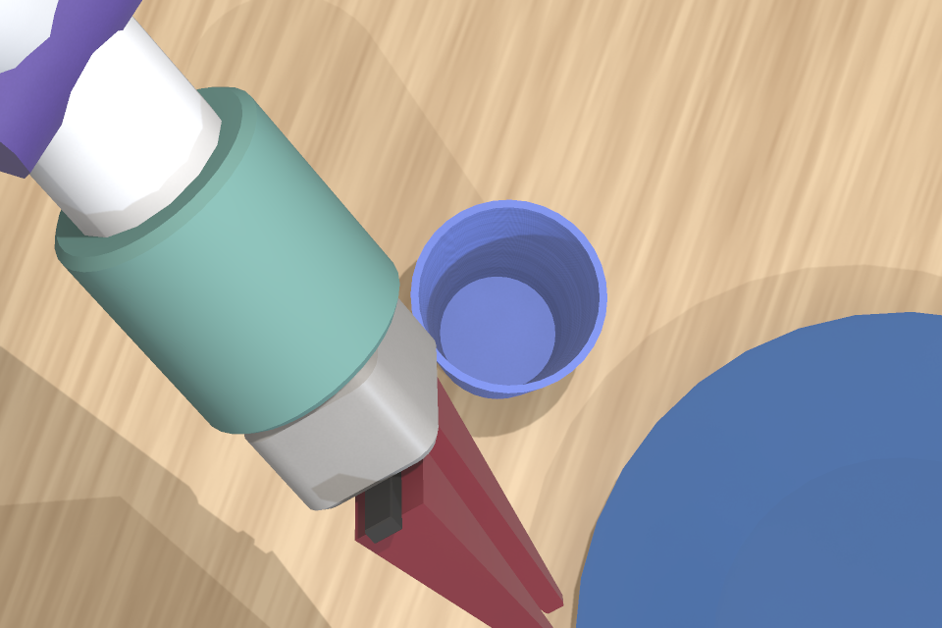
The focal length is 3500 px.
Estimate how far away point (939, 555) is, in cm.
140.5
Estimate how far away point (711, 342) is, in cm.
142.0
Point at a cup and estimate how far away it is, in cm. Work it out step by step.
Pixel: (509, 297)
Opposite edges: (466, 209), (554, 382)
Span in pixels = sqrt((554 - 466)**2 + (382 - 209)**2) = 194 px
Actual span ~ 7.4 cm
Distance = focal length * actual span / span in pixels = 3500 * 7.4 / 194 = 133.5 cm
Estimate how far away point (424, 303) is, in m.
1.354
